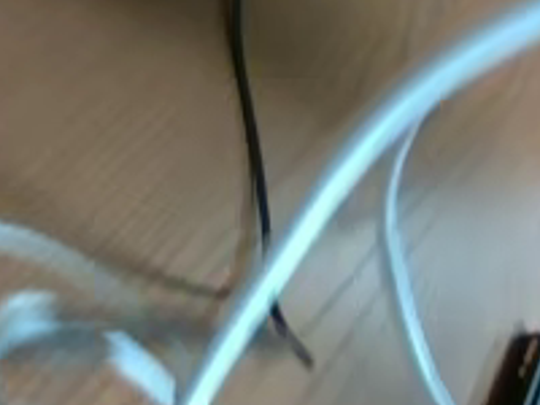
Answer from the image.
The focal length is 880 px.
Input: From the camera's point of view, which is nearer: the spot at pixel (x=287, y=90) or the spot at pixel (x=228, y=309)?
Output: The spot at pixel (x=228, y=309)
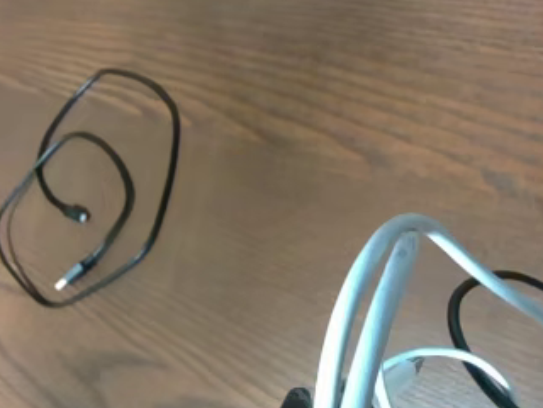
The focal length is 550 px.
Input: From the camera's point of view, which is nearer: the spot at pixel (x=167, y=148) or the spot at pixel (x=465, y=211)?
Output: The spot at pixel (x=465, y=211)
